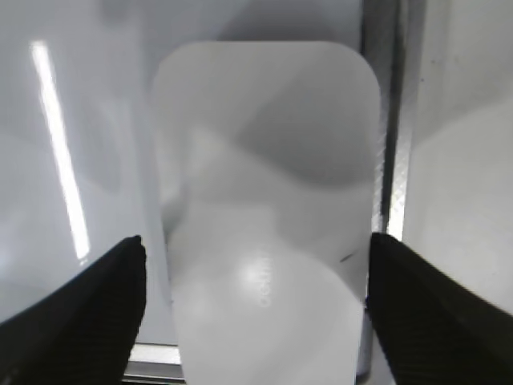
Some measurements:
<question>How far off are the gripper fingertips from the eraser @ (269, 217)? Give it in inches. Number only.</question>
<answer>0.6</answer>
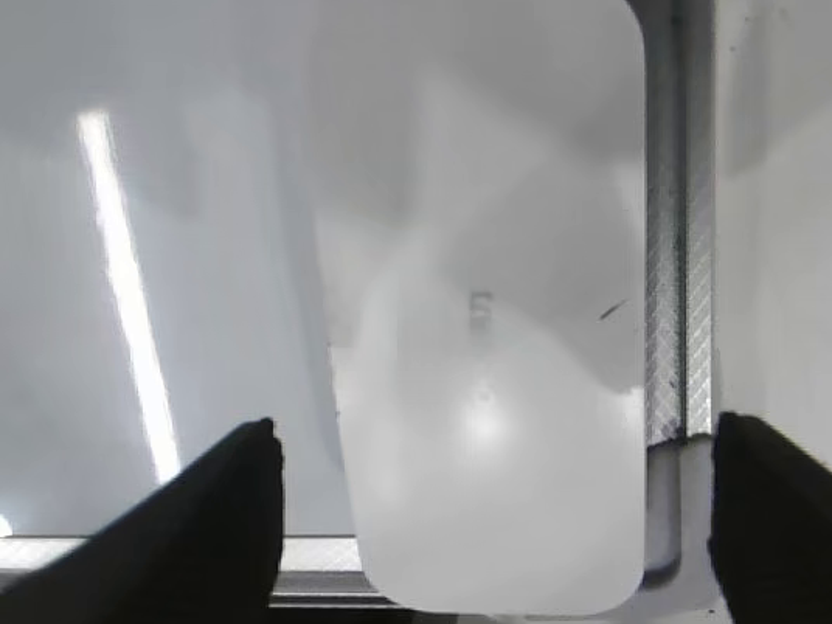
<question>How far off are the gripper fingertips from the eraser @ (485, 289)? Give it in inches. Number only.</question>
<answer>1.5</answer>
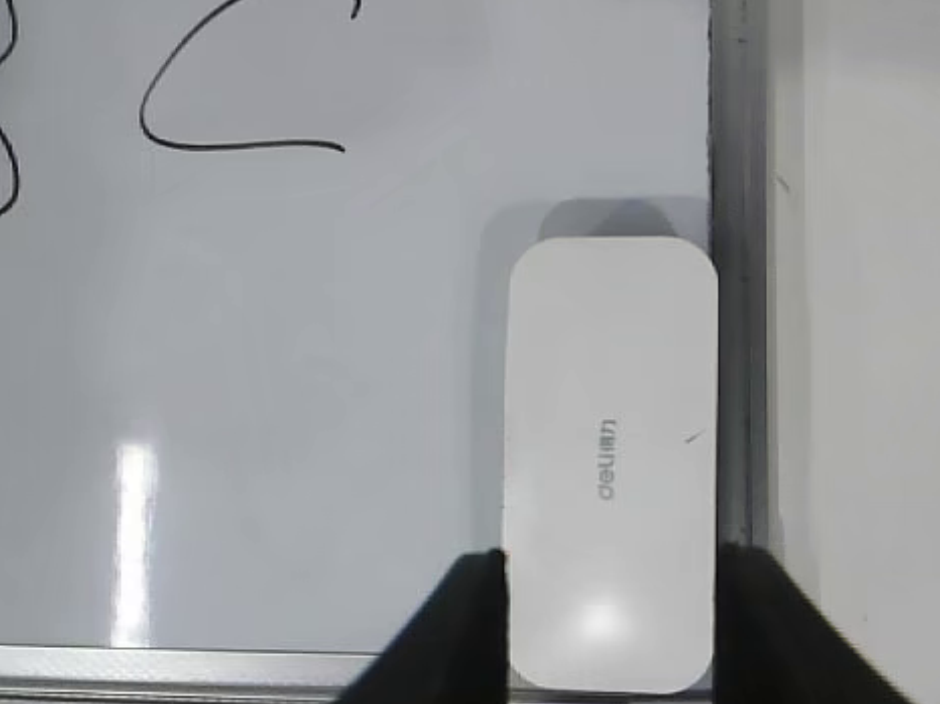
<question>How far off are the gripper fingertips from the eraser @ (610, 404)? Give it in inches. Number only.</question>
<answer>6.5</answer>
